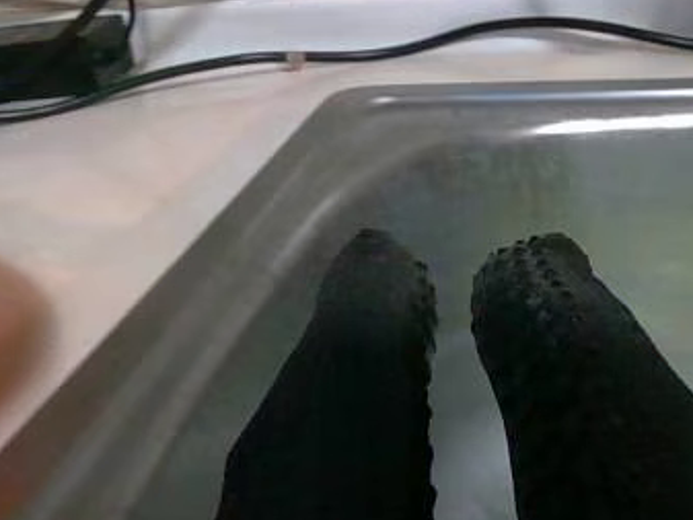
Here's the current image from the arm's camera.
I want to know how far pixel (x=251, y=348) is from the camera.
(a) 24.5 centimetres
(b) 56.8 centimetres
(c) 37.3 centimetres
a
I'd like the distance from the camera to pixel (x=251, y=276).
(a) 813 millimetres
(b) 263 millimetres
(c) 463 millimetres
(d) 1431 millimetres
b
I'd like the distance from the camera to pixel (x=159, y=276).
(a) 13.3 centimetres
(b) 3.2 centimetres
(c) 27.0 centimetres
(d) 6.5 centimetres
c
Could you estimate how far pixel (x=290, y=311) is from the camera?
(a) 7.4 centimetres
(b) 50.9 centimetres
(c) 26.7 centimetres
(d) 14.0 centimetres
c
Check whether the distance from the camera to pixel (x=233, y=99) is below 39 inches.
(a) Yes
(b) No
a
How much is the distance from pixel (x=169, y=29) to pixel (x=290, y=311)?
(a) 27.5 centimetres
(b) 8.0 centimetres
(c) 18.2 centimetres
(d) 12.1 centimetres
a
